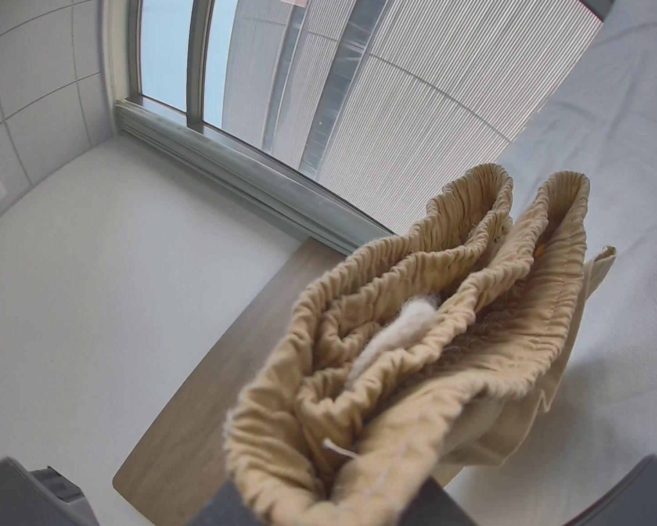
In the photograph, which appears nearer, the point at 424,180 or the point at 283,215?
the point at 424,180

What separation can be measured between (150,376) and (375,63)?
153.5 cm

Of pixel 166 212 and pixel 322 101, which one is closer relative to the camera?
pixel 322 101

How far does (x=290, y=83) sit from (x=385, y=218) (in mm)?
830

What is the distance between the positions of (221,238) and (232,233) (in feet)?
0.24

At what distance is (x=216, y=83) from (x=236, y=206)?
79.0 cm

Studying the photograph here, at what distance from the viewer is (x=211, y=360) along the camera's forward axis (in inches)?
32.42

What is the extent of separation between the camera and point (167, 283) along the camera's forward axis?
3.225 ft

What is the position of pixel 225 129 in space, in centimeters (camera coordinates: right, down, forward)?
(-67.3, -88.3, 134.0)

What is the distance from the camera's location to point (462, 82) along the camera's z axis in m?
0.64

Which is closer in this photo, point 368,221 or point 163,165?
point 368,221

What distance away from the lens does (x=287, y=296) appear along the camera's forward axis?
3.552 feet

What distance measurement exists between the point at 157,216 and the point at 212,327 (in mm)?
791

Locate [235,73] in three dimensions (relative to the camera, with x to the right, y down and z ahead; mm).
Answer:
(-519, -1066, 1047)

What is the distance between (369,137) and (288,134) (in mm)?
459

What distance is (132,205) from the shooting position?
46.54 inches

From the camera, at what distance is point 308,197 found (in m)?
1.15

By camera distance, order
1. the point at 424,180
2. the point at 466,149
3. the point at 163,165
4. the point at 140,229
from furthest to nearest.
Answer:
the point at 163,165 → the point at 140,229 → the point at 424,180 → the point at 466,149

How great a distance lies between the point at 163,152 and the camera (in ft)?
5.01

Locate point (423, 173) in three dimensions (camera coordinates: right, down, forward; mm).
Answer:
(409, -392, 939)

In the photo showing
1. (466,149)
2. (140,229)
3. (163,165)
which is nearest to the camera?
(466,149)

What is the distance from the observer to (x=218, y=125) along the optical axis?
1343mm

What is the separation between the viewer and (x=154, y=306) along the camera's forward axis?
2.959ft
